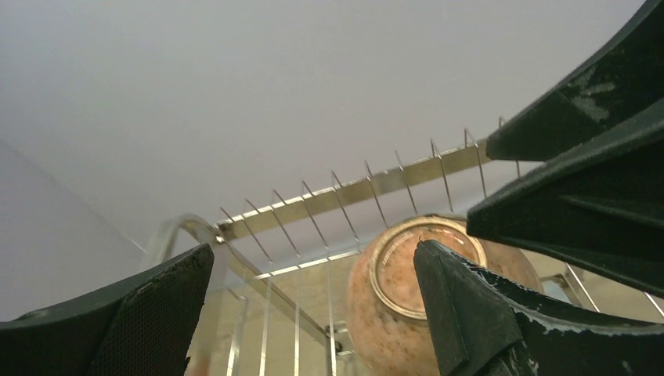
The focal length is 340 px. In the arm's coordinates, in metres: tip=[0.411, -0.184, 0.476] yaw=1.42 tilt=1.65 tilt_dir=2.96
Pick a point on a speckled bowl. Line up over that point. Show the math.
Speckled bowl: at (388, 328)
Spot straight below the gripper: (364, 320)
Error right in the picture ≈ 0.014 m
Error up in the picture ≈ -0.009 m
Picture right, in the arm's axes = (cos(yaw), sin(yaw)) = (cos(1.42), sin(1.42)) = (0.150, 0.989)
Picture up, in the arm's axes = (-sin(yaw), cos(yaw)) = (-0.989, 0.150)
Move = error right × picture right + error up × picture up = 0.014 × (0.150, 0.989) + (-0.009) × (-0.989, 0.150) = (0.011, 0.012) m
Target = tip + move = (0.411, -0.184) + (0.011, 0.012) = (0.422, -0.172) m
Length of the move = √(0.011² + 0.012²) = 0.016 m
Already lined up (within 0.02 m)? 0.016 < 0.02, so yes
